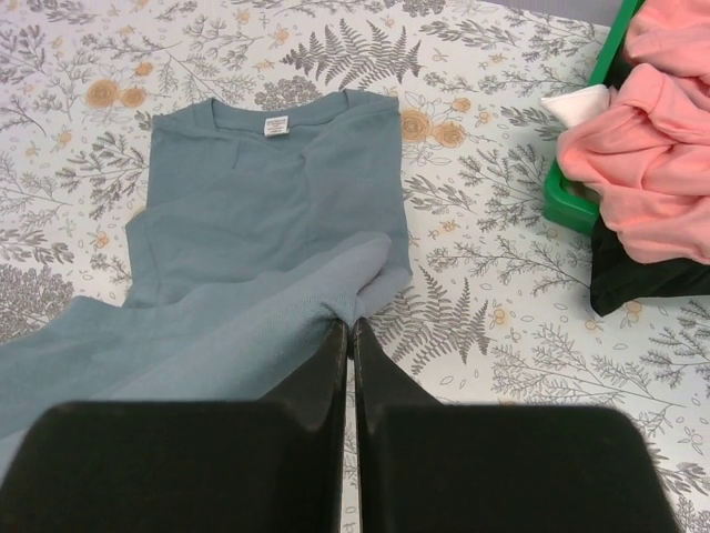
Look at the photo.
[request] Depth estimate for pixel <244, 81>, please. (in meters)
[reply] 0.486 meters or so.
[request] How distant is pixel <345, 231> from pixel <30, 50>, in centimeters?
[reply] Estimated: 47.3 centimeters.
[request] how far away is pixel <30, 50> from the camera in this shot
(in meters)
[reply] Depth: 0.529 meters.
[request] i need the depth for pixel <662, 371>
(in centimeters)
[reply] It's 36.3 centimeters away.
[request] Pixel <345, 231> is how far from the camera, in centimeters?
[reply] About 39.8 centimeters from the camera.
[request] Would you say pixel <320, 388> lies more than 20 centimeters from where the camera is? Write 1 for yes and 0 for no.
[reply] 0
